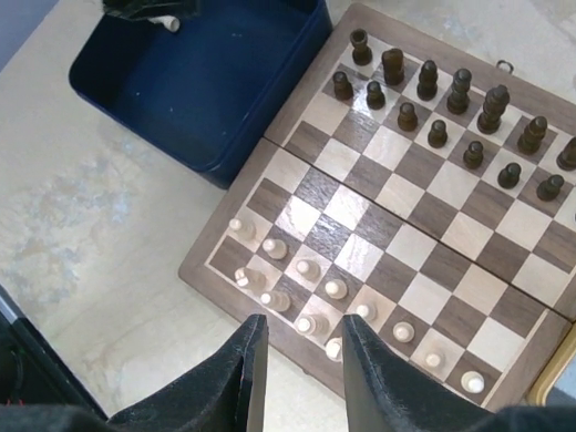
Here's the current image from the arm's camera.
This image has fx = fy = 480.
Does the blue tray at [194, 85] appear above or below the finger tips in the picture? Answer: The blue tray at [194, 85] appears above the finger tips in the picture.
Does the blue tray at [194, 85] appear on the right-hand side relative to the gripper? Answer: no
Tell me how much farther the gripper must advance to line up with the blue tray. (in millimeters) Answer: 351 mm more.
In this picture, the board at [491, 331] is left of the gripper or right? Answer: I'd say right.
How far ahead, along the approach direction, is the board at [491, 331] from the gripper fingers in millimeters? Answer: 108 mm along the approach axis.
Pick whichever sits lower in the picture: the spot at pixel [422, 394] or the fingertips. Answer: The spot at pixel [422, 394] is lower in the picture.
